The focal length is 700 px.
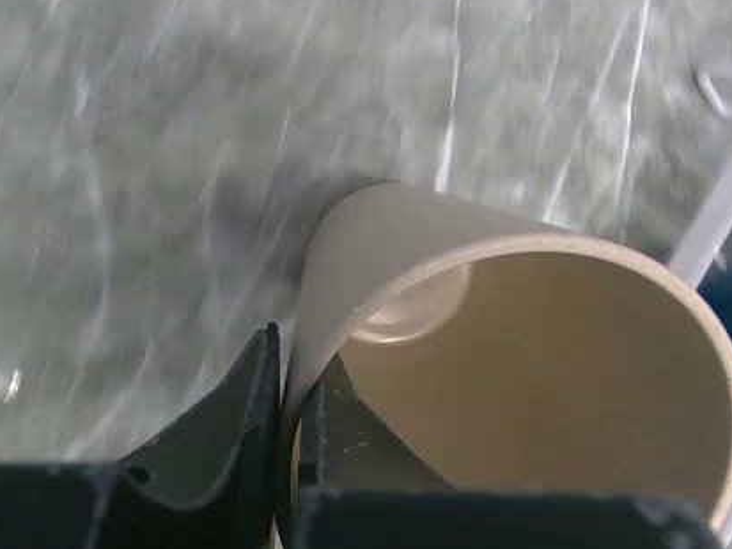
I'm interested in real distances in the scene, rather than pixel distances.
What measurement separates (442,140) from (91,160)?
0.410 ft

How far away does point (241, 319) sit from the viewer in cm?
23.3

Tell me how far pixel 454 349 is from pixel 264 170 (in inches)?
3.29

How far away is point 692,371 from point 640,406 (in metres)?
0.020

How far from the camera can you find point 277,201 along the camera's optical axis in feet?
0.751

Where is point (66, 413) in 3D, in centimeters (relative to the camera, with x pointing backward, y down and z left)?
(-20.9, 4.3, 9.2)

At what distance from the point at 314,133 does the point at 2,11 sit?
9.8 centimetres

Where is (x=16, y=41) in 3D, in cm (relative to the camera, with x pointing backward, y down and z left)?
(-17.8, -6.2, 9.3)

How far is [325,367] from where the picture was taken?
11.8 centimetres

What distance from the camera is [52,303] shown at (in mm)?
199

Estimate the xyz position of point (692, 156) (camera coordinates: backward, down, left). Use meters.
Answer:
(-0.336, -0.056, -0.154)

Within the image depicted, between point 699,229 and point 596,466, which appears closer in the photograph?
point 596,466

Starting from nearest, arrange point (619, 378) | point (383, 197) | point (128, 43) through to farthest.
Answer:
point (619, 378), point (128, 43), point (383, 197)

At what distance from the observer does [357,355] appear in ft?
0.741

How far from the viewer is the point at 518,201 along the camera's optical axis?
0.285 metres

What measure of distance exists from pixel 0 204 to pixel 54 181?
15mm

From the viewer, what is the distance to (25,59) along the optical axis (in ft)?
0.589

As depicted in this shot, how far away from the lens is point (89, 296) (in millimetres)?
204

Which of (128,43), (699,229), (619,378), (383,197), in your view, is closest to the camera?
(619,378)

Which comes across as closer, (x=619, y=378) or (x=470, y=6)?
(x=619, y=378)

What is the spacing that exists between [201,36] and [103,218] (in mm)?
61

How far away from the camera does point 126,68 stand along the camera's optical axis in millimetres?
194

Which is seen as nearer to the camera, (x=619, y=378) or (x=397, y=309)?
(x=619, y=378)
